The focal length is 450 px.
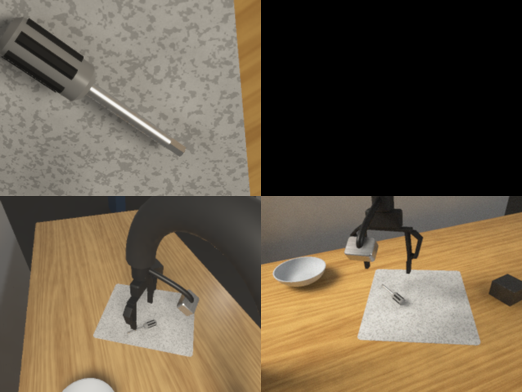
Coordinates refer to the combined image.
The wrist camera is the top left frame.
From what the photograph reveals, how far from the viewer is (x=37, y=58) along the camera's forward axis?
18.6cm

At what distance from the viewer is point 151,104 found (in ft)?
0.726

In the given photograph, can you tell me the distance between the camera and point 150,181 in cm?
25.1

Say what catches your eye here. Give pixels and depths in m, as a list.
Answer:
- screwdriver (68,74): 0.190 m

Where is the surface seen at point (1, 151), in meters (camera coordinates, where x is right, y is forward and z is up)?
(-0.070, 0.241, -0.029)

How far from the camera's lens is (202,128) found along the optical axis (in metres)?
0.229

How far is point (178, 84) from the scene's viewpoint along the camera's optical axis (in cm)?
21.4

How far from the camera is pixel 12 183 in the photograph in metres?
0.254

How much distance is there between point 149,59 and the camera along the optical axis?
0.680ft

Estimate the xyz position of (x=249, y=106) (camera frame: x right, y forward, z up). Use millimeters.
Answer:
(59, 222, -4)

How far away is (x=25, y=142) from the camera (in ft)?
0.778
